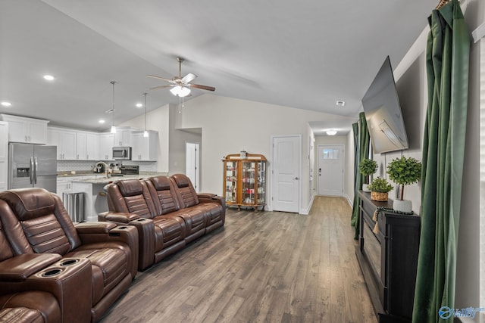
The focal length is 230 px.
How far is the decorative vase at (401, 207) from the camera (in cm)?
189.8
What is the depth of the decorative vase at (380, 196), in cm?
249.4
